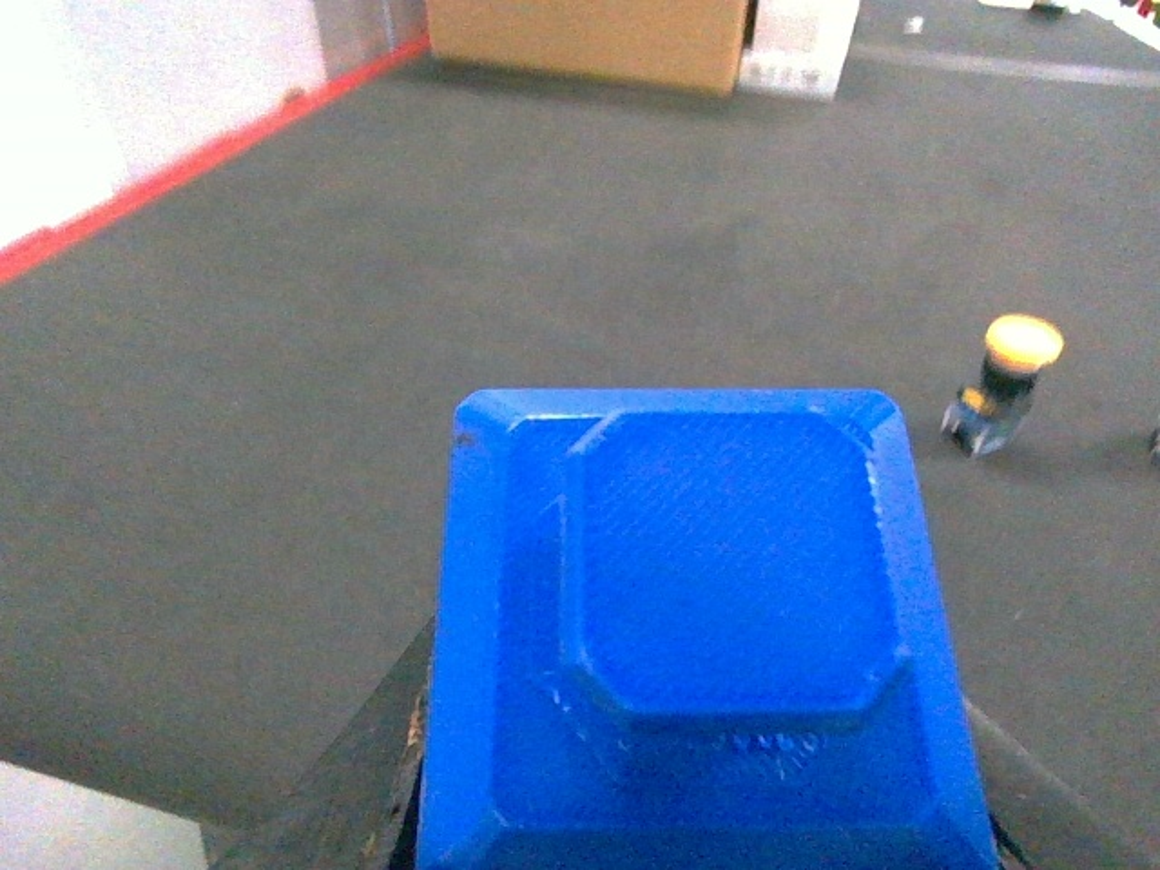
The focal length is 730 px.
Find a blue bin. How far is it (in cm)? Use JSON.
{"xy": [695, 662], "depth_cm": 6.0}
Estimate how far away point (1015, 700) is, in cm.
33.0
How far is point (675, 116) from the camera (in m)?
0.911
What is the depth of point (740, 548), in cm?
6.5
